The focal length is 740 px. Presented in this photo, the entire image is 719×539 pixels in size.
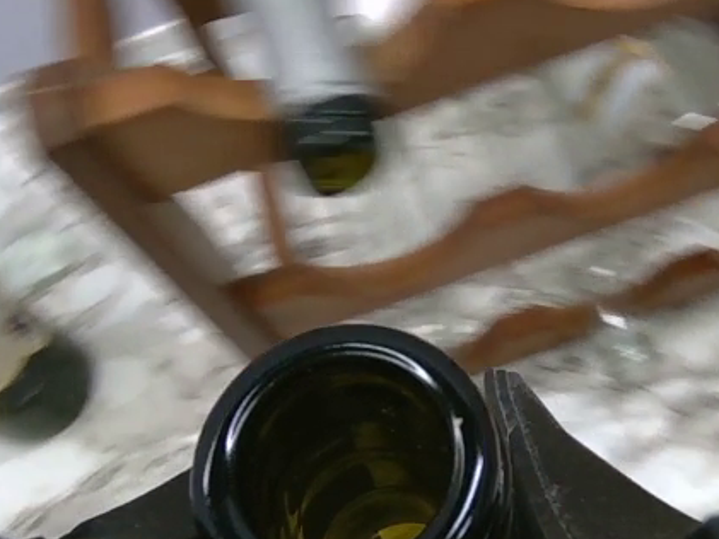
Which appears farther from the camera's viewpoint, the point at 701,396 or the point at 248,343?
the point at 701,396

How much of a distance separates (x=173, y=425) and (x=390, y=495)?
34.5 cm

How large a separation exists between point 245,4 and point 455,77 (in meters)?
0.060

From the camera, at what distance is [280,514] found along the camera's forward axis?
0.302 feet

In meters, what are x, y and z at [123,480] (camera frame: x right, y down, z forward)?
(-0.134, 0.122, 0.438)

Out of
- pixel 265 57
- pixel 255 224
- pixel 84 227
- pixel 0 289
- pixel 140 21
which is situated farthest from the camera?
pixel 140 21

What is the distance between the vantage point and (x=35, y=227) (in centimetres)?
54.9

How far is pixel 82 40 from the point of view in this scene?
23.2 centimetres

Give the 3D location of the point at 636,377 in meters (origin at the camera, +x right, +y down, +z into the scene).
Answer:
(0.152, 0.059, 0.388)

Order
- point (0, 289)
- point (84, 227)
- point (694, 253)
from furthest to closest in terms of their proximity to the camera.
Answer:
point (84, 227) > point (0, 289) > point (694, 253)

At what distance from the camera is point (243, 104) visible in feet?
0.673

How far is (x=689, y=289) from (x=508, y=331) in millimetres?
102

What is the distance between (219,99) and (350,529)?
0.404ft

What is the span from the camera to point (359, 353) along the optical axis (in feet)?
0.335

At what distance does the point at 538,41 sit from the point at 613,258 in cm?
23.9

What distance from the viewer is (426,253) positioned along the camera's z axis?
29.7 cm

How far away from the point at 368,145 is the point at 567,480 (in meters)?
0.118

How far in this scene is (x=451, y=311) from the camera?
1.416 ft

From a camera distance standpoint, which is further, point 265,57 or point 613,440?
point 613,440

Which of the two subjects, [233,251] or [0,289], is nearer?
[0,289]

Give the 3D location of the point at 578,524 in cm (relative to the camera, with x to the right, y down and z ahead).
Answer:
(2.2, 2.5, 7.1)

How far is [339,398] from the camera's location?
10.7cm

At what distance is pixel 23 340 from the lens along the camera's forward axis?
0.408 metres
